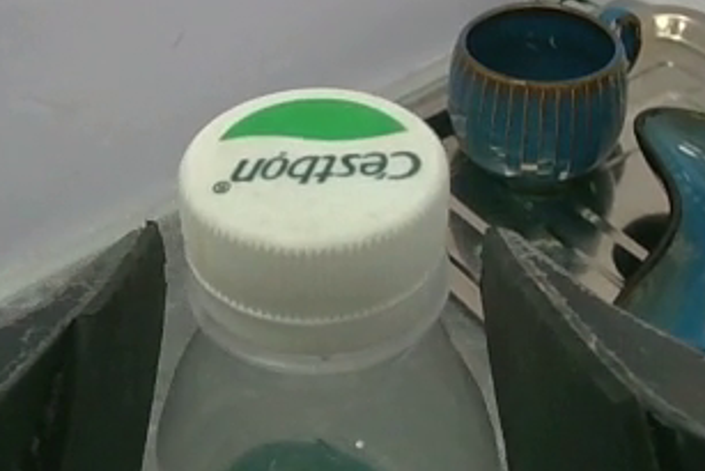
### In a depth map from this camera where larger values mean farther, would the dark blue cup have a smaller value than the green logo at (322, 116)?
No.

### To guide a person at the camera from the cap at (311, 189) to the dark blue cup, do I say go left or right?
Right.

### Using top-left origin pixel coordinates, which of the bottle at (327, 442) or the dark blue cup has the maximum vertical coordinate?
The bottle.

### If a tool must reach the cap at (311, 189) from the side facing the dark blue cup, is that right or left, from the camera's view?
Right.

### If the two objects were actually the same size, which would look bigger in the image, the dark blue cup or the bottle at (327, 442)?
The bottle.

